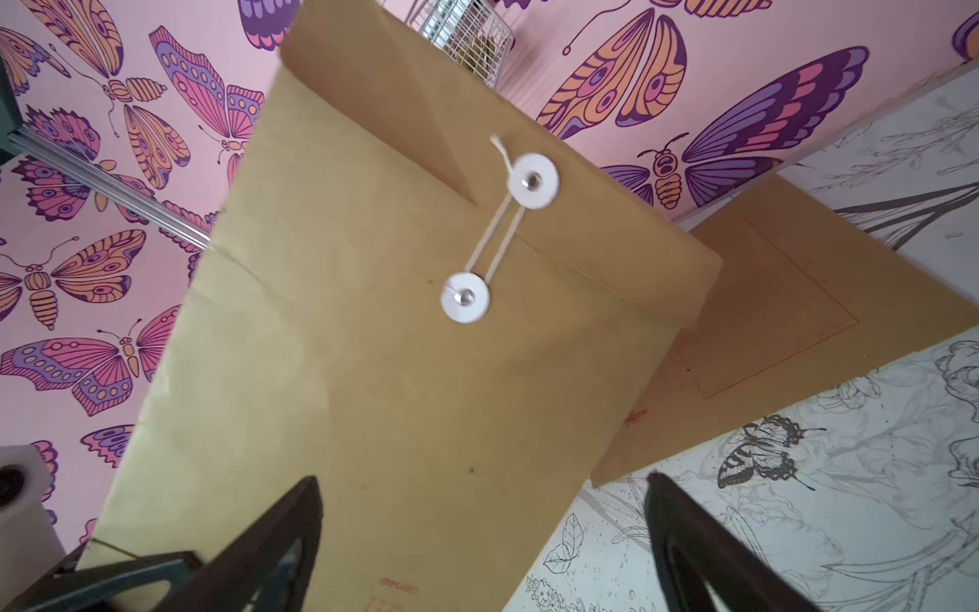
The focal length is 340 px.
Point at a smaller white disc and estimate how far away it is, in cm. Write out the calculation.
Position in the image: (464, 289)
Endpoints: (440, 297), (489, 297)
Size in the image = 489 - 440 = 49 px
Actual size: about 2.4 cm
Depth = focal length * actual size / size in the image = 340 * 2.4 / 49 = 16.7 cm
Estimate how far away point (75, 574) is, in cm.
18.5
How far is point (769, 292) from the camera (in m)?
0.36
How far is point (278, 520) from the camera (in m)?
0.08
